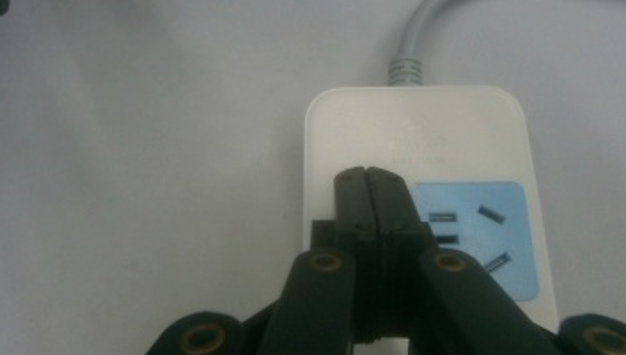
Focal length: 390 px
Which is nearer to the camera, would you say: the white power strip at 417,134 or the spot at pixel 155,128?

the white power strip at 417,134

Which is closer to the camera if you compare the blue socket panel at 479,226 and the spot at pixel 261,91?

the blue socket panel at 479,226

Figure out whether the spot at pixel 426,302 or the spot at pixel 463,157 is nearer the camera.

the spot at pixel 426,302

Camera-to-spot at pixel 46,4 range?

roughly 17.2 centimeters

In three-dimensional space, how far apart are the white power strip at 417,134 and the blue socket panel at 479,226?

roughly 3.3 centimeters

